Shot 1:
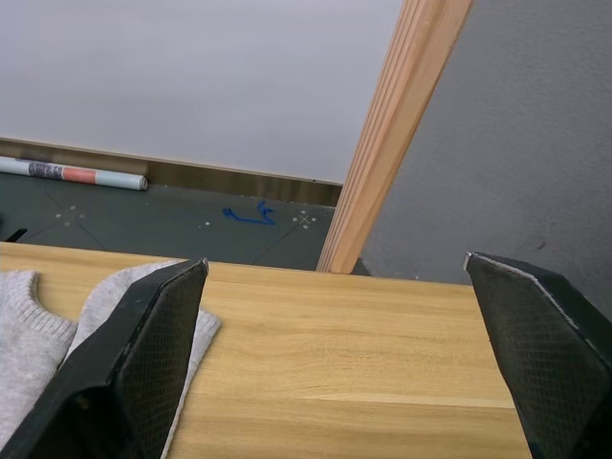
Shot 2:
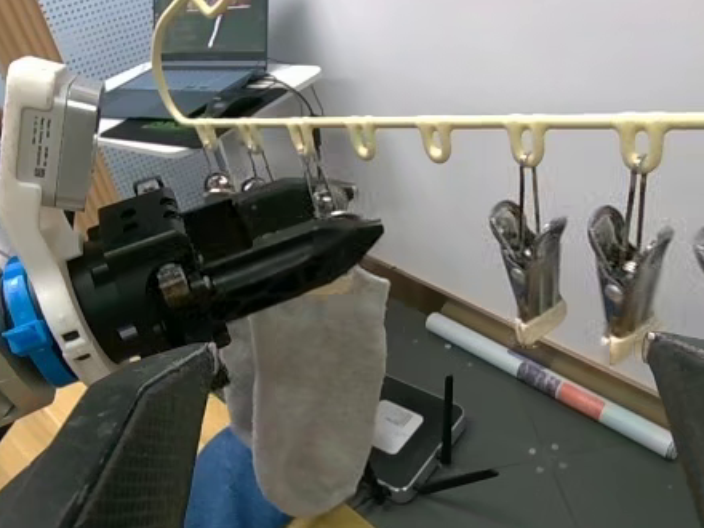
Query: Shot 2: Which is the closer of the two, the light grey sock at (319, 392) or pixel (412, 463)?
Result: the light grey sock at (319, 392)
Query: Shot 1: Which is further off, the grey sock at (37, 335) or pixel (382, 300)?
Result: pixel (382, 300)
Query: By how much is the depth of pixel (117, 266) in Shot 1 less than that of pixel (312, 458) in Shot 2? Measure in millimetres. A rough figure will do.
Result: 125 millimeters
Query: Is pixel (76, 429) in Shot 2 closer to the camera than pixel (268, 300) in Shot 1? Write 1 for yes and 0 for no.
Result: 1
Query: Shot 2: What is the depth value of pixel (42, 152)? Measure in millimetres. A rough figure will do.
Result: approx. 189 millimeters
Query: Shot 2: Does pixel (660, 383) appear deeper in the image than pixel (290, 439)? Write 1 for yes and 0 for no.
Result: 0
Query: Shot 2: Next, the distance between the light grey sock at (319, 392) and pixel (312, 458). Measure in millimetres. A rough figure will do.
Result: approx. 45 millimeters
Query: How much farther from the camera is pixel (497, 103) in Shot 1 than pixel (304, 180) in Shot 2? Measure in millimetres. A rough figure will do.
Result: 369 millimeters
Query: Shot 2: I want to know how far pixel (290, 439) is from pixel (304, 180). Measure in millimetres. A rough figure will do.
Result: approx. 160 millimeters
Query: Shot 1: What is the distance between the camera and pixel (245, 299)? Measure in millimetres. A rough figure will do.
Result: approx. 234 millimeters
